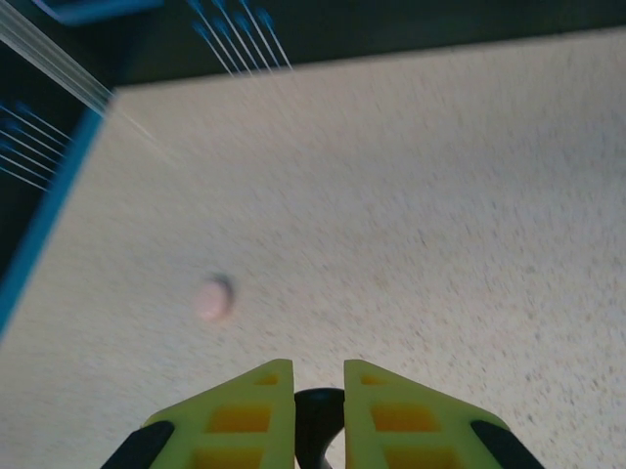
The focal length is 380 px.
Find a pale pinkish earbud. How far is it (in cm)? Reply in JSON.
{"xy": [214, 298], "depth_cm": 44.5}
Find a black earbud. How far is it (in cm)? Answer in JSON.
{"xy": [319, 416], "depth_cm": 9.1}
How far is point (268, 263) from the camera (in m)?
0.461
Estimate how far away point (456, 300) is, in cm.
36.8
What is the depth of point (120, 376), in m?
0.476
